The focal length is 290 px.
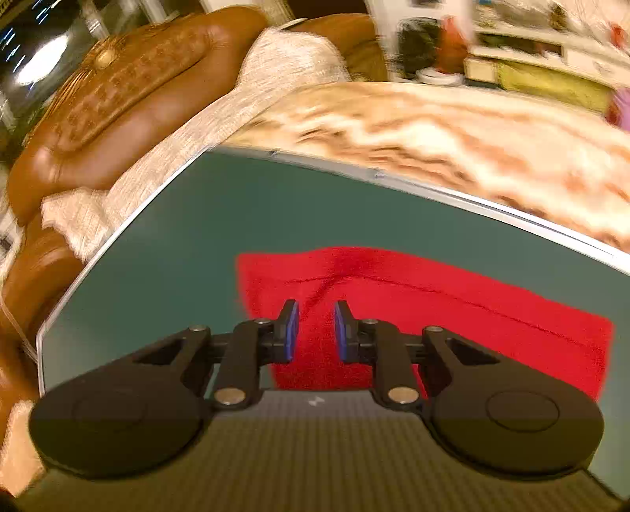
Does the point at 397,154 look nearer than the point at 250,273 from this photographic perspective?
No

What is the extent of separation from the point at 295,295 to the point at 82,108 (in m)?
1.622

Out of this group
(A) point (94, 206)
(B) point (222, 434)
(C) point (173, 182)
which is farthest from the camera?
(A) point (94, 206)

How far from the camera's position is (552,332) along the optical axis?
15.5cm

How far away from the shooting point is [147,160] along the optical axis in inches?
43.81

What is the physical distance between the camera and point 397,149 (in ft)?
1.221

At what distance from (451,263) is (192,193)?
1.422 feet

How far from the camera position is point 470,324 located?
18.7 cm

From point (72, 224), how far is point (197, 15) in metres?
1.471

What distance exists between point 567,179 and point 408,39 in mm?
1844

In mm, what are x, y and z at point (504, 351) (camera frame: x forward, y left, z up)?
(164, -128, -74)

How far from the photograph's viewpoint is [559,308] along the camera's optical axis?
163 millimetres

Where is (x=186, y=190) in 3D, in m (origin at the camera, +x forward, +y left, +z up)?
(0.503, 0.242, 0.097)

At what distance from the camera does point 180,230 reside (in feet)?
1.372

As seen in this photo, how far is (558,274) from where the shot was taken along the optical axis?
0.182 metres

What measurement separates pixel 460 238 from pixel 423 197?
0.064 m

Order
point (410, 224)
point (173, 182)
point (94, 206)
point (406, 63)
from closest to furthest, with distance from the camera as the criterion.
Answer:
1. point (410, 224)
2. point (173, 182)
3. point (94, 206)
4. point (406, 63)

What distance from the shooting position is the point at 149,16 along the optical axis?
6.384 ft

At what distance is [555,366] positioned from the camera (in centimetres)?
14.0

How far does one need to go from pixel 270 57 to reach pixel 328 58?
1.033 ft

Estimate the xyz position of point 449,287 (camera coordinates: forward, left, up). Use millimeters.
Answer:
(211, -102, -34)

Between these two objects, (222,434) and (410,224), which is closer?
(222,434)

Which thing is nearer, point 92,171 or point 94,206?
point 94,206
